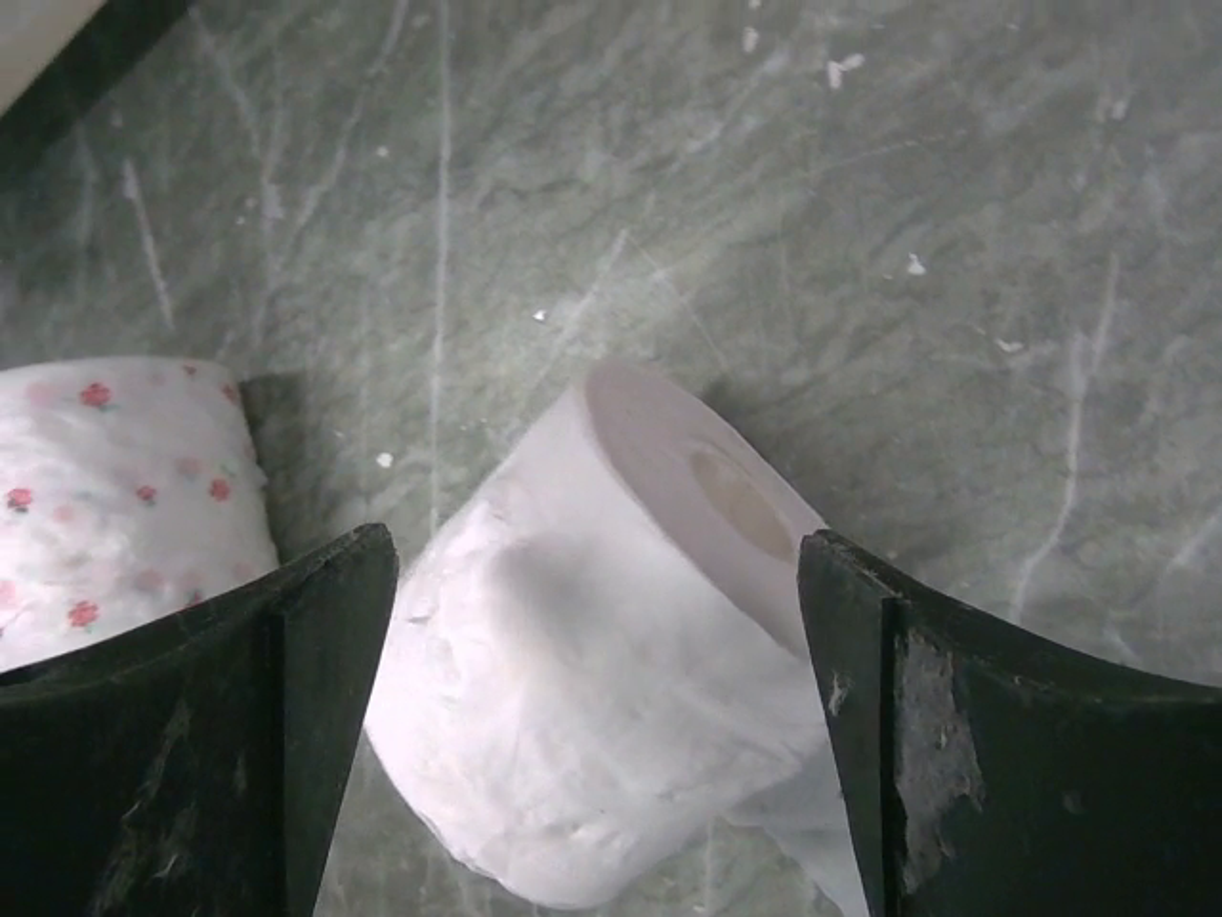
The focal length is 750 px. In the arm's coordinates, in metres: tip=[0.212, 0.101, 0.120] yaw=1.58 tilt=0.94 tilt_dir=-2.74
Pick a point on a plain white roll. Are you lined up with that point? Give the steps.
Plain white roll: at (611, 650)
Spot straight below the gripper: (629, 532)
Offset right in the image ≈ -0.004 m
Offset up in the image ≈ -0.026 m
Image right, in the arm's axes = (cos(yaw), sin(yaw)) = (cos(1.58), sin(1.58)) = (-0.009, 1.000)
Image up, in the arm's axes = (-sin(yaw), cos(yaw)) = (-1.000, -0.009)
Move = offset right × image right + offset up × image up = -0.004 × (-0.009, 1.000) + (-0.026) × (-1.000, -0.009) = (0.026, -0.004) m
Goal = tip + move = (0.212, 0.101) + (0.026, -0.004) = (0.238, 0.097) m
Length of the move = √(0.026² + (-0.004)²) = 0.026 m
Lined up (within 0.02 m)? 0.026 ≥ 0.02, so no
